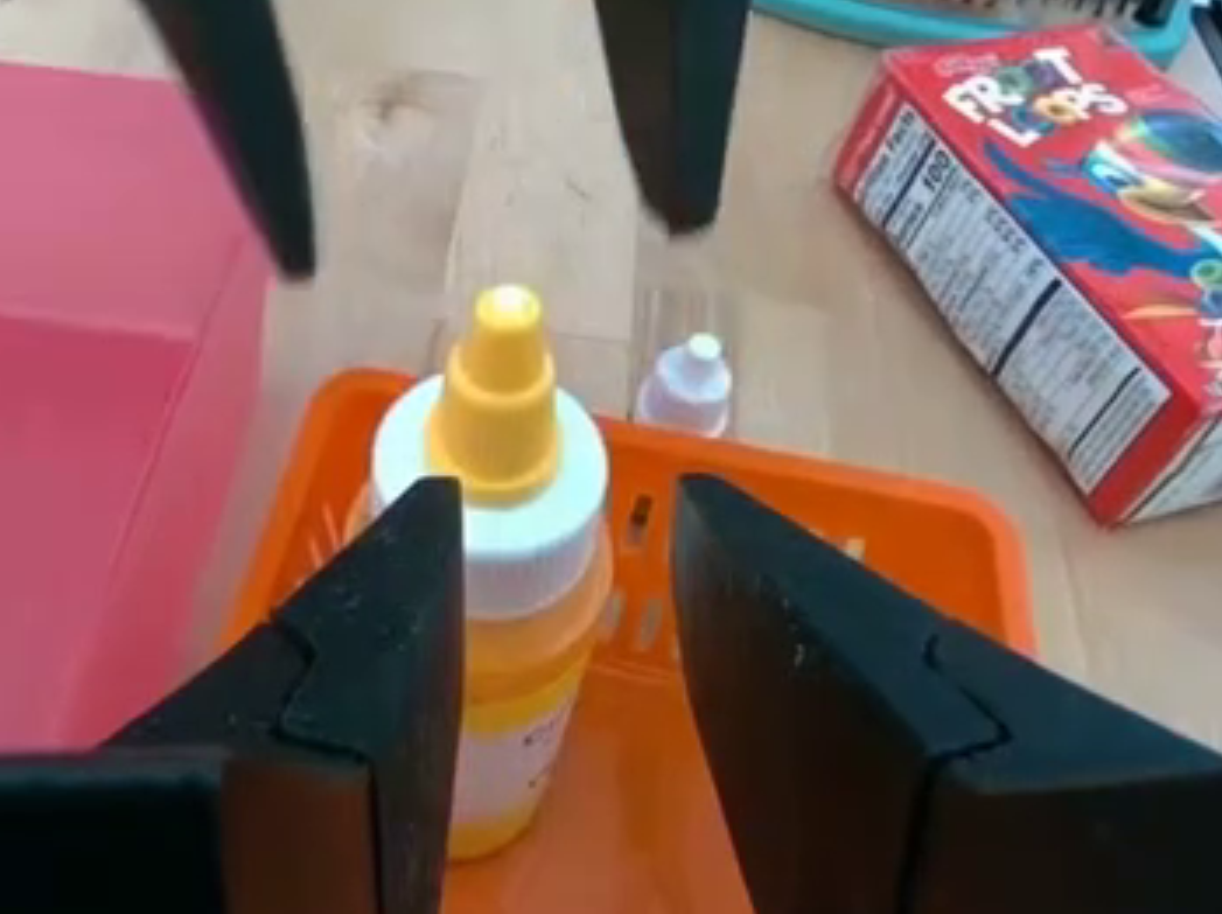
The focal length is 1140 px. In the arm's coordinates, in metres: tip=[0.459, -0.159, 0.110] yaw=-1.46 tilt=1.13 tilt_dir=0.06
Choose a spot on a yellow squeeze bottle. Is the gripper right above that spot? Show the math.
Yellow squeeze bottle: pixel (488, 428)
Where the gripper would land: (532, 610)
Offset right in the picture ~ -0.007 m
Offset up in the picture ~ 0.012 m
Picture right, in the arm's axes = (cos(yaw), sin(yaw)) = (cos(-1.46), sin(-1.46)) = (0.111, -0.994)
Picture up, in the arm's axes = (-sin(yaw), cos(yaw)) = (0.994, 0.111)
Move = offset right * picture right + offset up * picture up = -0.007 * (0.111, -0.994) + 0.012 * (0.994, 0.111) = (0.011, 0.008) m
New position = tip + move = (0.459, -0.159) + (0.011, 0.008) = (0.470, -0.151) m
Distance to move = sqrt(0.011**2 + 0.008**2) = 0.014 m
Lined up (within 0.02 m)? 0.014 < 0.02, so yes
